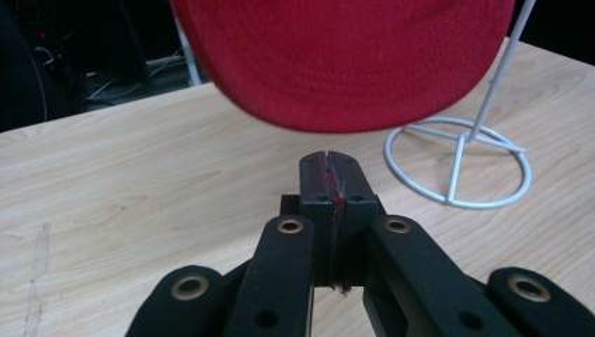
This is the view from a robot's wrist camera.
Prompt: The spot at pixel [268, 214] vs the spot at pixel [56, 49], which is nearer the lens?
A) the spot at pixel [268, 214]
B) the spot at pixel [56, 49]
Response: A)

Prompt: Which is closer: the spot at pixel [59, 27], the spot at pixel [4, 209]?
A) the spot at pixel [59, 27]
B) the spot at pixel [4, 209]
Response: B)

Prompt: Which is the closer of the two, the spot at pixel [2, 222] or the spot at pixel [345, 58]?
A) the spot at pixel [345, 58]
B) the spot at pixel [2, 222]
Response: A)

